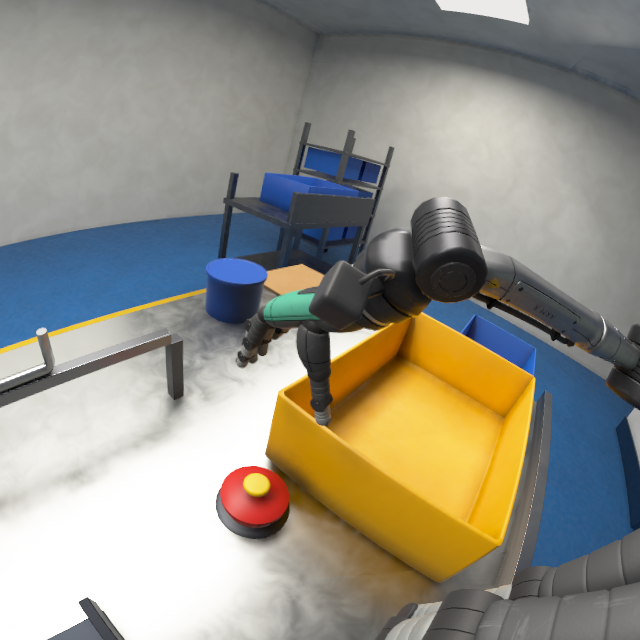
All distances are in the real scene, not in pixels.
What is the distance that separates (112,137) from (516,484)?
4572 millimetres

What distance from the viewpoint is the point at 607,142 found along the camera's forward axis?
2.474m

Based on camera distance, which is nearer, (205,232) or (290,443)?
(290,443)

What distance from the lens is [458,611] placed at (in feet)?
0.137

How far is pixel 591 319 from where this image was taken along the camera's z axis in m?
0.234

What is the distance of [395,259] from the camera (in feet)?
0.714

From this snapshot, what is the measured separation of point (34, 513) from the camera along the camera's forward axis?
0.902 ft

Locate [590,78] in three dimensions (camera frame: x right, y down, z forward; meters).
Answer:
(3.403, -3.038, 2.267)

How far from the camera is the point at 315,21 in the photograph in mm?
3734

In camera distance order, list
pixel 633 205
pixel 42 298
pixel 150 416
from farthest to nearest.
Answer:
pixel 633 205 → pixel 42 298 → pixel 150 416

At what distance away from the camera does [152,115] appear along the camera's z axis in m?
3.237

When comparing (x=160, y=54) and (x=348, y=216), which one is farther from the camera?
(x=160, y=54)

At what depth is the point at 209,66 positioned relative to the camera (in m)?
3.383

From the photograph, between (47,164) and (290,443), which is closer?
(290,443)

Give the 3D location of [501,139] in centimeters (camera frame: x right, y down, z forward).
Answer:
(236.7, -235.4, 335.2)

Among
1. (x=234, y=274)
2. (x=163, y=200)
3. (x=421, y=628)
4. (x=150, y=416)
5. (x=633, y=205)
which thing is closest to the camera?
(x=421, y=628)

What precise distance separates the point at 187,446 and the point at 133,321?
398 millimetres

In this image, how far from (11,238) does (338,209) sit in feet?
12.300

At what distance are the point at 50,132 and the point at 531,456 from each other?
4590 mm

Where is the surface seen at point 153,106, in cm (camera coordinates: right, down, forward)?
(-212.6, -272.7, 317.2)

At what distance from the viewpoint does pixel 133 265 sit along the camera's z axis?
109.86 inches

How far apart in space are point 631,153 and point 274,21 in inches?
211.75

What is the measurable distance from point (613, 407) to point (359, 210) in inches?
143.50
